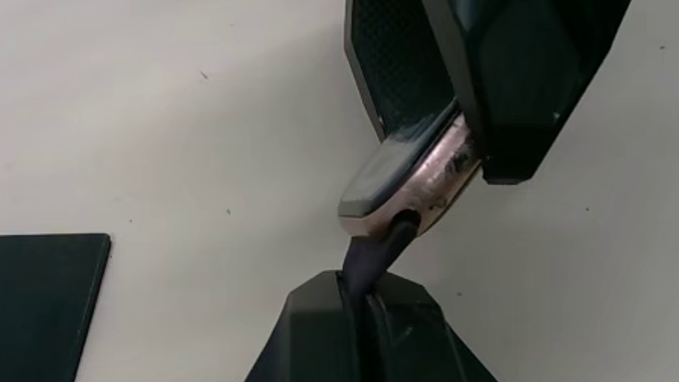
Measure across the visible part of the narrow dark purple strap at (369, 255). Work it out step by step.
True span: about 1.4 cm
Opposite edges: (344, 285), (406, 212)
Span in pixels = sqrt((406 - 344)^2 + (285 - 212)^2) = 96 px
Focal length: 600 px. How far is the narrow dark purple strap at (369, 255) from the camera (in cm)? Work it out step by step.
Depth = focal length * true span / span in pixels = 600 * 1.4 / 96 = 8.8 cm
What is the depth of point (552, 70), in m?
0.074
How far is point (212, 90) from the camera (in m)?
0.211
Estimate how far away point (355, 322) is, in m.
0.076
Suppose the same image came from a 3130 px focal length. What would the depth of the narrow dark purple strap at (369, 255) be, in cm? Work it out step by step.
Depth = focal length * true span / span in pixels = 3130 * 1.4 / 96 = 45.6 cm
